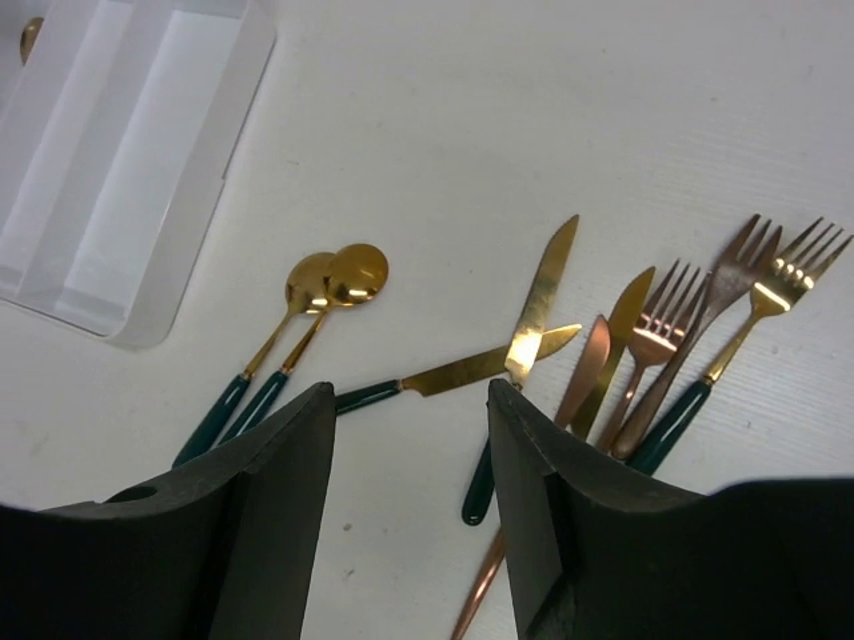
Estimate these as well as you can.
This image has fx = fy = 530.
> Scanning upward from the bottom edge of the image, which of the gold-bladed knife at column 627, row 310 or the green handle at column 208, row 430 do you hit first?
The green handle.
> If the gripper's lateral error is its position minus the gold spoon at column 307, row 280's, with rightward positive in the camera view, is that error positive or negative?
Positive.
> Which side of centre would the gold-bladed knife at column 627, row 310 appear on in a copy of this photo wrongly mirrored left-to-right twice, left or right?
Right.
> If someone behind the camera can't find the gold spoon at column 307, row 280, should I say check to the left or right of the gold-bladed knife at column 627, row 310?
Left.
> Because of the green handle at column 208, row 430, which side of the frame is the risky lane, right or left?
Left.
